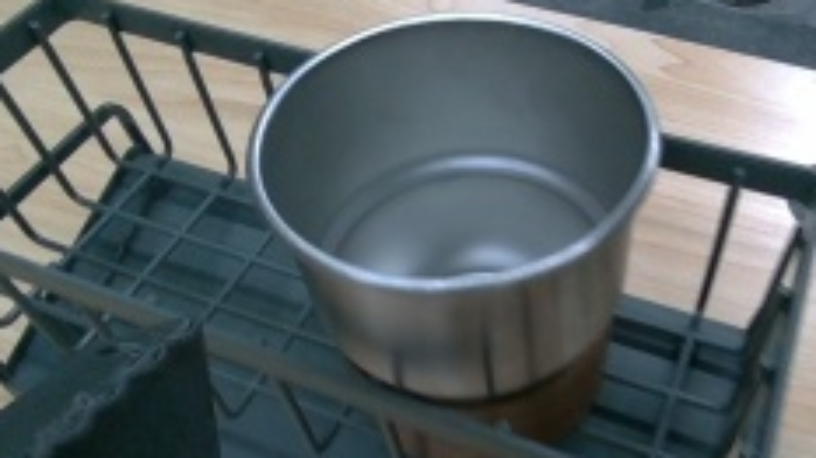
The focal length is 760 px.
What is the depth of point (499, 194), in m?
0.192
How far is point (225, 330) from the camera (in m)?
0.242
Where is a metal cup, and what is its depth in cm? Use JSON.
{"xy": [457, 152], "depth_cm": 19.0}
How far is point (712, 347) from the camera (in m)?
0.227
